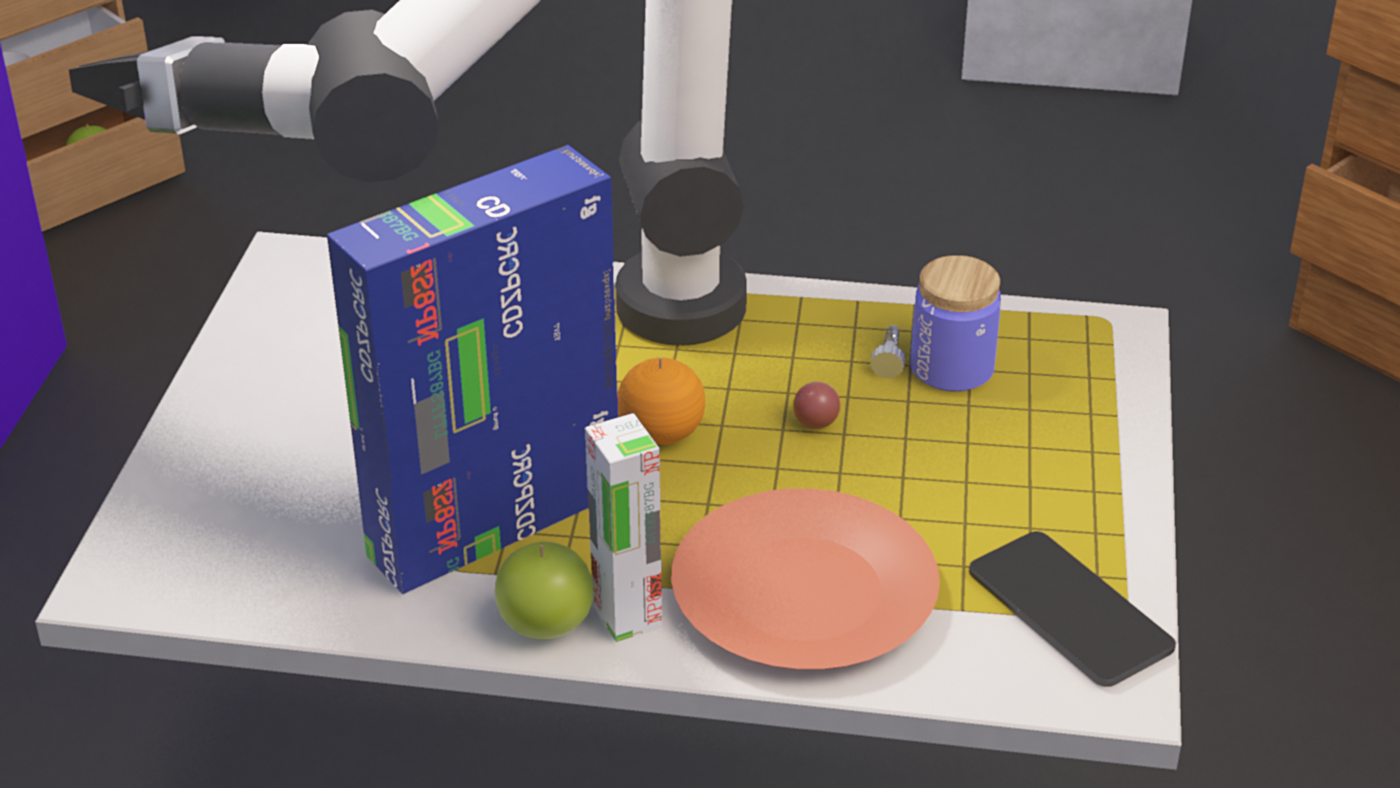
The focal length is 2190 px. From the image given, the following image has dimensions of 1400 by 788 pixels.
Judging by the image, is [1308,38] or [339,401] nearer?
[339,401]

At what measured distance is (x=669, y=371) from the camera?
70.45 inches

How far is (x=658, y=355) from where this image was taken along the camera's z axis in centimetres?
192.0

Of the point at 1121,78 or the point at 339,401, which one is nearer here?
the point at 339,401

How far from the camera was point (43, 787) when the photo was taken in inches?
96.78

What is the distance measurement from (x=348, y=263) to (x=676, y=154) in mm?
408

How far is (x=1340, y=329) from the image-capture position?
3.077 meters

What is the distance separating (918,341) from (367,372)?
521mm

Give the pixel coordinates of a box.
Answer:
(476,360)

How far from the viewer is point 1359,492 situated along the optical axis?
286.3 cm

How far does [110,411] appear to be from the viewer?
300.4 cm

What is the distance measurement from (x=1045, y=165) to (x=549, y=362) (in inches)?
79.16

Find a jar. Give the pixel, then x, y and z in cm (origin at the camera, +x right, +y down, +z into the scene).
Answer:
(956, 323), at (21.4, -5.9, 182.8)

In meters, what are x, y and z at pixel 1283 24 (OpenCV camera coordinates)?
(1.035, -0.656, 3.888)

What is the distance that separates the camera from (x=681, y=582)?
1.662 m

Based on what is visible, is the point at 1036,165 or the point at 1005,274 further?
the point at 1036,165

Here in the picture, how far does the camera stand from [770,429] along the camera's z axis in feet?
6.027

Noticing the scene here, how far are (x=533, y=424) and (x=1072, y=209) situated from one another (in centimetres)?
190.2

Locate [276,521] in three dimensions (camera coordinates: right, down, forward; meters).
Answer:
(-0.338, 0.102, 1.746)
